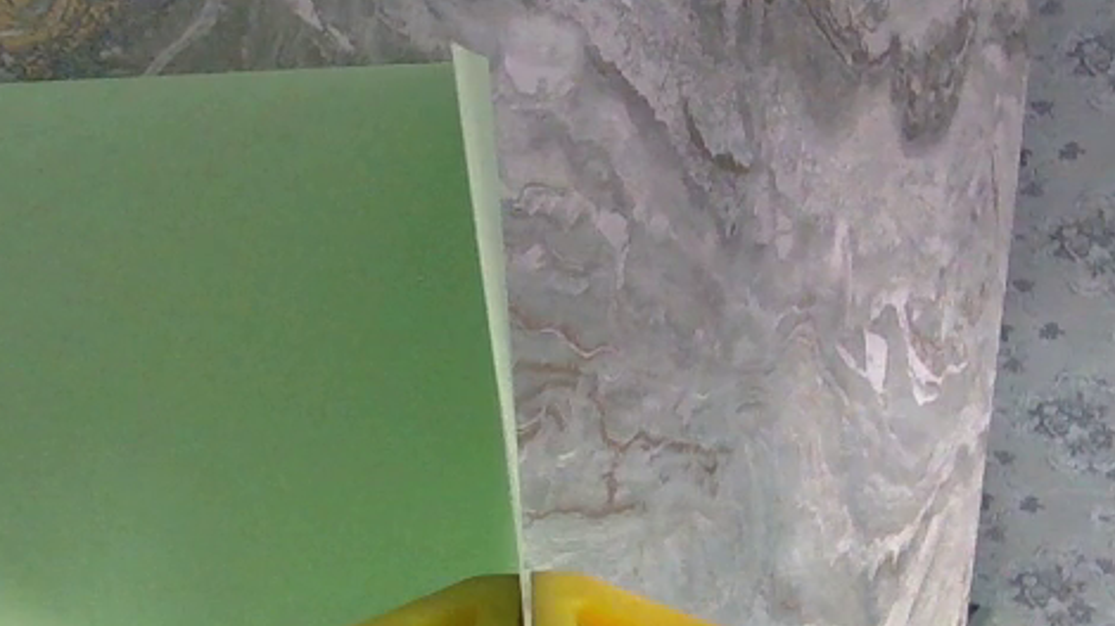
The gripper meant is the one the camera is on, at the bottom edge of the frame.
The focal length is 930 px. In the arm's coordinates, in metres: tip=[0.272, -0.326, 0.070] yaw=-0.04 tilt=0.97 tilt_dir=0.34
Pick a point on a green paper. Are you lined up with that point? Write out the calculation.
Green paper: at (190, 385)
Where the gripper would land if lowered vertically: (236, 515)
Error right in the image: about -0.005 m
Error up in the image: about 0.019 m
Image right, in the arm's axes = (cos(yaw), sin(yaw)) = (cos(-0.04), sin(-0.04)) = (0.999, -0.040)
Image up, in the arm's axes = (-sin(yaw), cos(yaw)) = (0.040, 0.999)
Move = error right * image right + error up * image up = -0.005 * (0.999, -0.040) + 0.019 * (0.040, 0.999) = (-0.004, 0.019) m
New position = tip + move = (0.272, -0.326) + (-0.004, 0.019) = (0.268, -0.307) m
Distance to move = sqrt((-0.004)^2 + 0.019^2) = 0.019 m
Lined up (within 0.02 m)? 0.019 < 0.02, so yes
